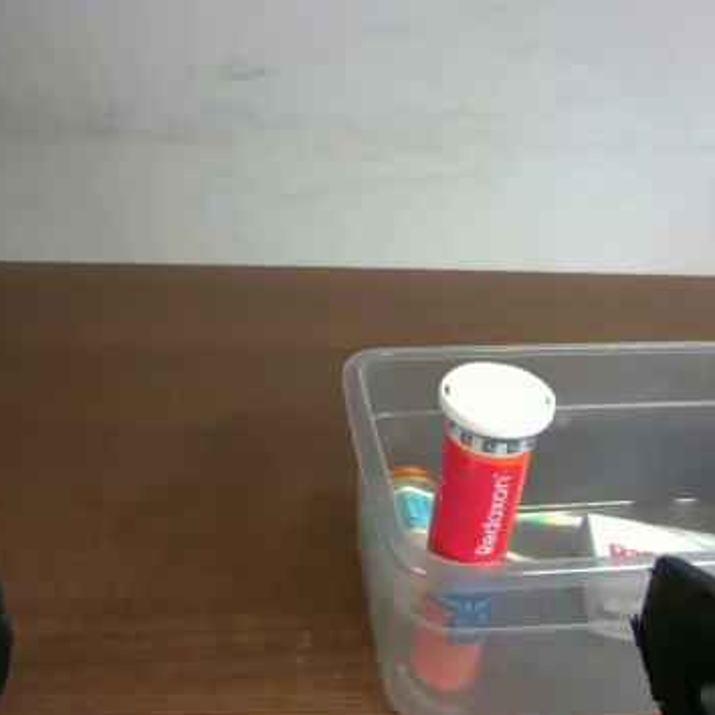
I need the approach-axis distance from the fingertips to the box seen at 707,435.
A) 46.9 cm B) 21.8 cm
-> B) 21.8 cm
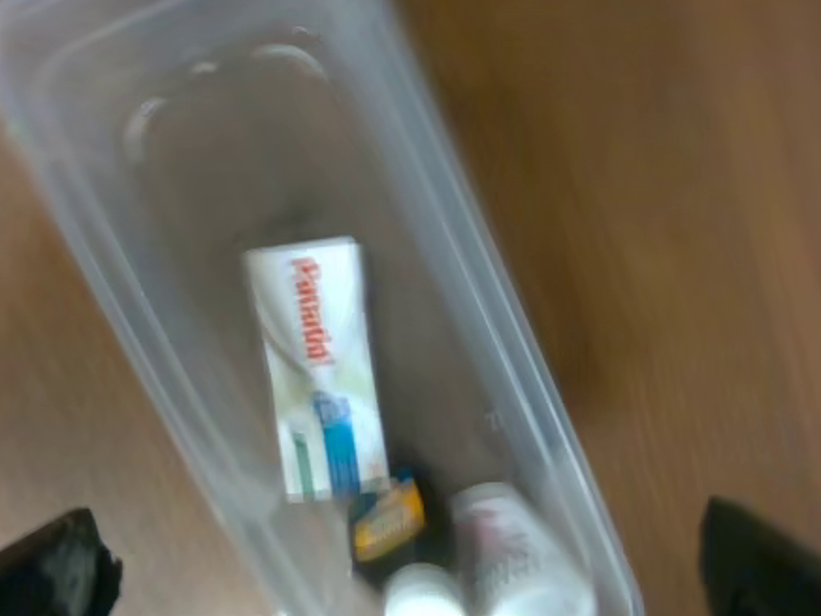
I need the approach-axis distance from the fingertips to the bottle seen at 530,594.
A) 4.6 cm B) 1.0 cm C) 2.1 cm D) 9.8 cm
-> D) 9.8 cm
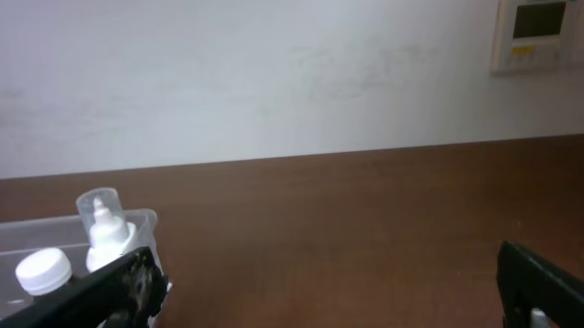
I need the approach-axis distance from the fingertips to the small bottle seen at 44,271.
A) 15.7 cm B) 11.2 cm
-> B) 11.2 cm
